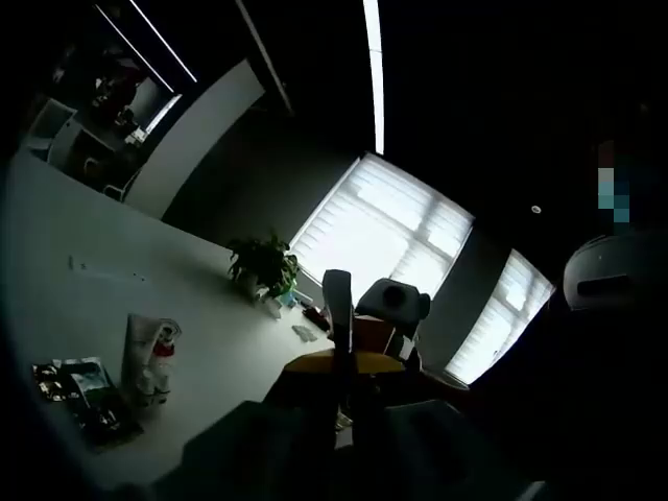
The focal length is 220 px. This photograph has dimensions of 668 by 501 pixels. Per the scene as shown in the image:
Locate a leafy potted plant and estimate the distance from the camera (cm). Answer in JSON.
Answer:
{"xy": [263, 267], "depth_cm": 102.7}

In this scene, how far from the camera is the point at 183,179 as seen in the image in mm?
2375

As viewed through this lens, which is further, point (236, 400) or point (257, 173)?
point (257, 173)

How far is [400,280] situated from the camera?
2.49 m

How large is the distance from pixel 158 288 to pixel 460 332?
9.065 ft

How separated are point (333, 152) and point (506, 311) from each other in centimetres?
324.0

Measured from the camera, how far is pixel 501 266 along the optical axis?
227.9 centimetres

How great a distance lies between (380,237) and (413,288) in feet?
7.93

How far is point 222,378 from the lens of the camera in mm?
423

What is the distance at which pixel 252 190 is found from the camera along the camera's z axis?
292.6cm

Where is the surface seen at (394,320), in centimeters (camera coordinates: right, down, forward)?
(6.3, 7.9, 23.6)

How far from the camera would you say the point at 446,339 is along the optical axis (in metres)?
2.20

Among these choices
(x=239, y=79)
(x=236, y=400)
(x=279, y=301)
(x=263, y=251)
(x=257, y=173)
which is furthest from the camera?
(x=257, y=173)

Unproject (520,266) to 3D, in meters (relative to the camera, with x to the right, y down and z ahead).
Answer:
(2.527, 0.215, 2.277)

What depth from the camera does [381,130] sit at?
2.04m

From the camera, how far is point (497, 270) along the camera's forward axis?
7.469 feet

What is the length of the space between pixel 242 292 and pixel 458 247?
7.992 feet

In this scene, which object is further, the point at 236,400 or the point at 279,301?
the point at 279,301

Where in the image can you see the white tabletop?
(95, 240)
